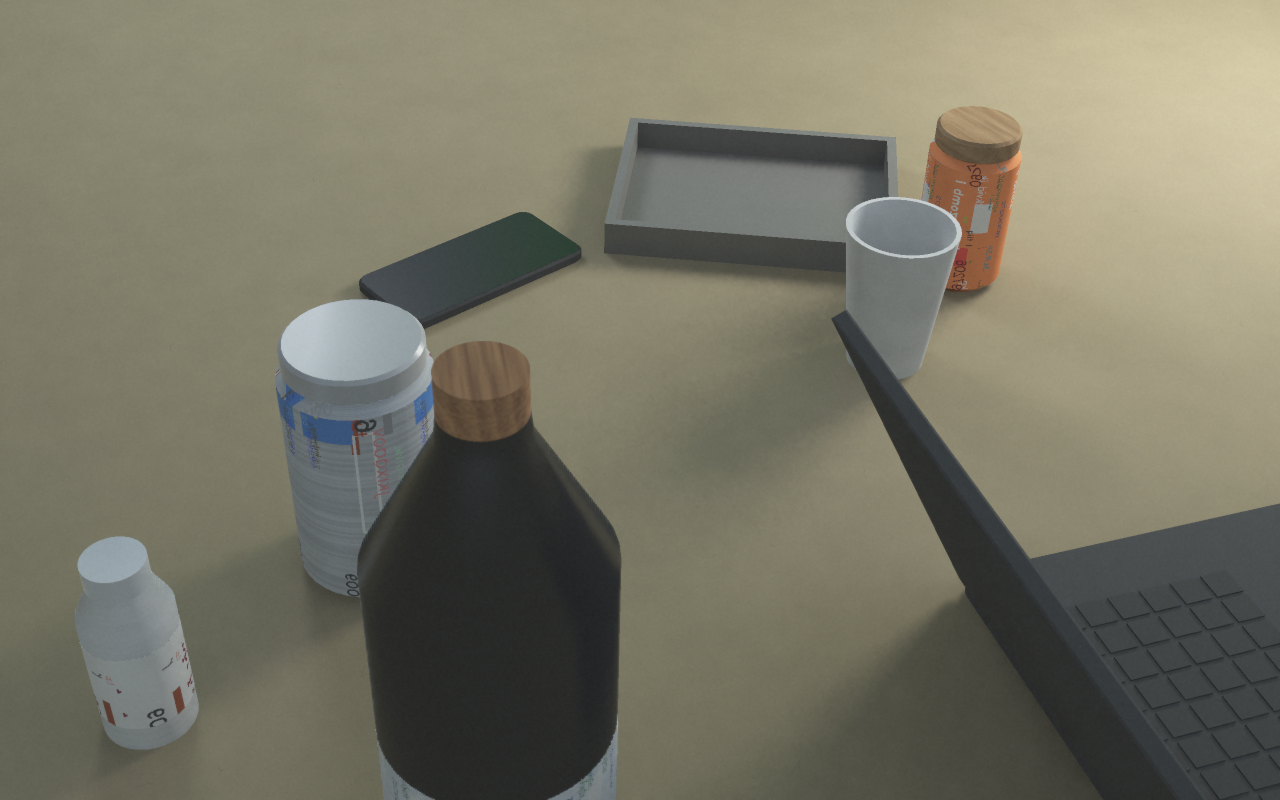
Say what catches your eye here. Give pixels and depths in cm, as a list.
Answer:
- jar (975, 187): 101.5 cm

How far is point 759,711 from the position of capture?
776 millimetres

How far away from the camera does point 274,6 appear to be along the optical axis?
140.9 cm

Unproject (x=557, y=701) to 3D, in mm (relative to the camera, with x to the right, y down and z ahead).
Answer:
(-27, 99, 513)

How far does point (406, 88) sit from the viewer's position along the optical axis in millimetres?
1290

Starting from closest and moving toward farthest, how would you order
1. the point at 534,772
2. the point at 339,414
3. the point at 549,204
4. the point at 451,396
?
the point at 451,396 → the point at 534,772 → the point at 339,414 → the point at 549,204

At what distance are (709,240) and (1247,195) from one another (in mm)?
426

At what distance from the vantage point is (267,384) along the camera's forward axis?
97.3cm

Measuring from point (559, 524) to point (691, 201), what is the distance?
0.687 metres

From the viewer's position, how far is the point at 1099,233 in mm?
1137

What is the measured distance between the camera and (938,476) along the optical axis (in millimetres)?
640

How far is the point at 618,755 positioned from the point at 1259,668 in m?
0.326

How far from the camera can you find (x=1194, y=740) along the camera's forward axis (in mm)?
751

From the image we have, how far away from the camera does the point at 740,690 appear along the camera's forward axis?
0.786m

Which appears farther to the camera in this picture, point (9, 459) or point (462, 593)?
point (9, 459)

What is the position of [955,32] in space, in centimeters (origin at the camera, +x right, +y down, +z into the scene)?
(28.2, -32.8, 140.0)

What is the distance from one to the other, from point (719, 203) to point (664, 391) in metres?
0.227

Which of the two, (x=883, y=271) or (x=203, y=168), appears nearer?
(x=883, y=271)
